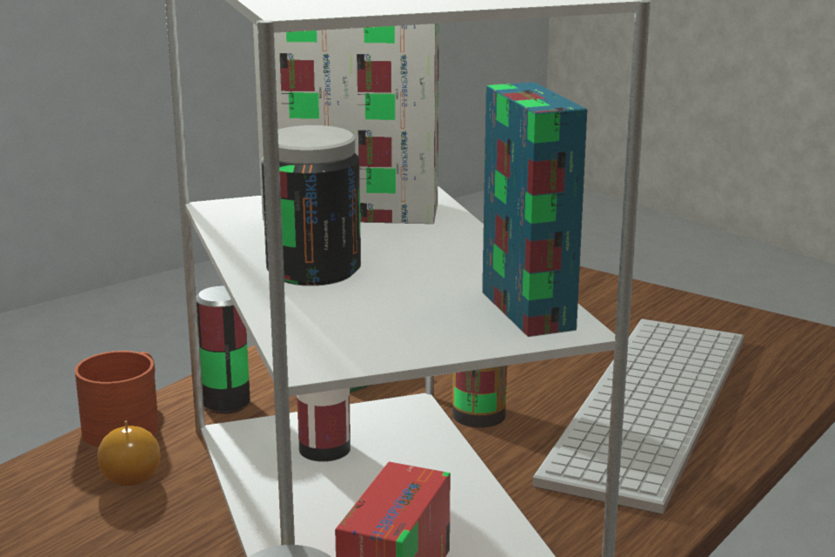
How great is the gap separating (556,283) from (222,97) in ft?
10.878

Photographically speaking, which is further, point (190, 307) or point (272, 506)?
point (190, 307)

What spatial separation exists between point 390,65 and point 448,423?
0.412m

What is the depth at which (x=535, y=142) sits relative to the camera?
0.893 metres

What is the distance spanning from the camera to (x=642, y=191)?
4.805 metres

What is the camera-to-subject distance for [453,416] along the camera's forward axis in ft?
4.533

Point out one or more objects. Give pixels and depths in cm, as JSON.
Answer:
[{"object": "mug", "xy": [116, 397], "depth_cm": 129.9}, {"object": "jar", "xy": [318, 204], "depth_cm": 101.6}]

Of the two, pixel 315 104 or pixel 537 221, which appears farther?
pixel 315 104

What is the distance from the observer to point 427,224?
1197 millimetres

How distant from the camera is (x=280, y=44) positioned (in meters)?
1.145

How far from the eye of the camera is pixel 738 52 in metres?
4.320

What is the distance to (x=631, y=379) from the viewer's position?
4.710ft

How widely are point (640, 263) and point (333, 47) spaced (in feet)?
10.496

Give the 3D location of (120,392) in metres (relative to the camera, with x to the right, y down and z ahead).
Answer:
(-0.306, 0.118, 1.298)

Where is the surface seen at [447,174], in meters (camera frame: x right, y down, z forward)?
(0.116, -0.401, 4.856)

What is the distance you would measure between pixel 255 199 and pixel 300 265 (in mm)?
254

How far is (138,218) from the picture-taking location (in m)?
4.039

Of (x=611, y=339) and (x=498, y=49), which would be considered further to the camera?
(x=498, y=49)
